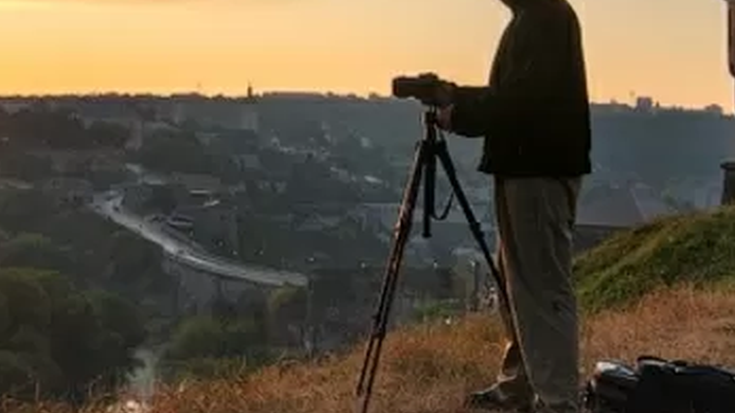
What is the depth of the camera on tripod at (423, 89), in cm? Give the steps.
Edges: (391, 81), (454, 94)
Real size ≈ 30.9 cm
Size in pixels = √((454 - 391)² + (94 - 81)²) = 64 px
Focal length ≈ 1260 px
Distance from the camera = focal length · real size / size in pixels = 1260 · 30.9 / 64 = 608.3 cm
